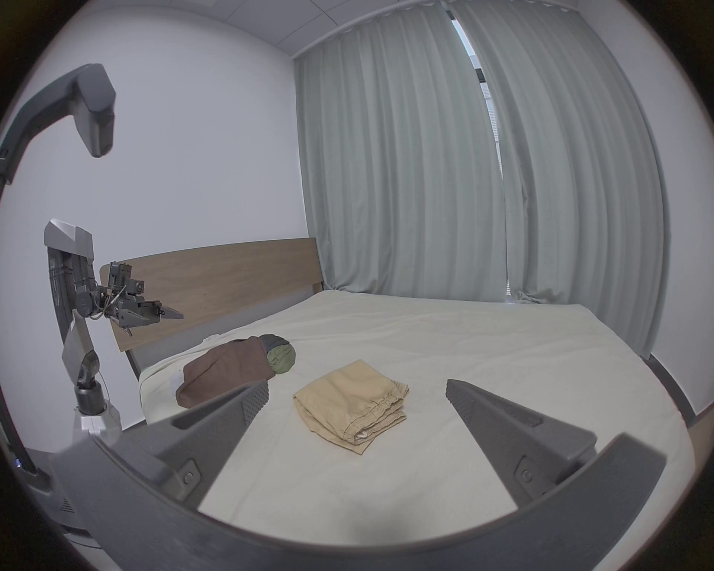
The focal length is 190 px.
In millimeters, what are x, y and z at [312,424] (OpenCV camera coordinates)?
(-103, 328, 394)

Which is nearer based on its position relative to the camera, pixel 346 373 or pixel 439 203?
pixel 346 373

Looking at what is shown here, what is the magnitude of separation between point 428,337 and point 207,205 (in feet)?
4.497

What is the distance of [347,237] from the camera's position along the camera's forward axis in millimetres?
1534

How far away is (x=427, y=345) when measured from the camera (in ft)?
2.345

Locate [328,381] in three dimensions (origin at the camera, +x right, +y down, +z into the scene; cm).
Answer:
(-7.9, 27.3, 52.1)

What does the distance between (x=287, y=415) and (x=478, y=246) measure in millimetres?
1282

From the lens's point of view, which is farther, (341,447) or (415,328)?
(415,328)

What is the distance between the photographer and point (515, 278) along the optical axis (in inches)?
39.16

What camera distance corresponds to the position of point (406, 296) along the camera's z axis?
1412 millimetres

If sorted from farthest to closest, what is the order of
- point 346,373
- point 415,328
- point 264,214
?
point 264,214, point 415,328, point 346,373

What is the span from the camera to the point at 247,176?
1115 mm

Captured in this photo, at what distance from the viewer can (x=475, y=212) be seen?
1015mm

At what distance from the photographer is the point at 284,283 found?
136.7 centimetres

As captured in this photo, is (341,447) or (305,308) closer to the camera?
(341,447)

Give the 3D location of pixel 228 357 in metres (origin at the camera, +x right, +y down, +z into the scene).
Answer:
(-0.458, 0.256, 0.592)

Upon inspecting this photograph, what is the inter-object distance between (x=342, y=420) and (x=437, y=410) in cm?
23.5

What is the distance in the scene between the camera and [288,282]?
1397 millimetres

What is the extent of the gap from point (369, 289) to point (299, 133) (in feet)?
5.057

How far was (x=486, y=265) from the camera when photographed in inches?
42.39

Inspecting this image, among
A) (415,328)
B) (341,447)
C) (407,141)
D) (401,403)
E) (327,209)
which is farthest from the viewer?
(327,209)

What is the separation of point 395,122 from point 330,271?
4.153 feet

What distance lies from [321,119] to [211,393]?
6.329ft
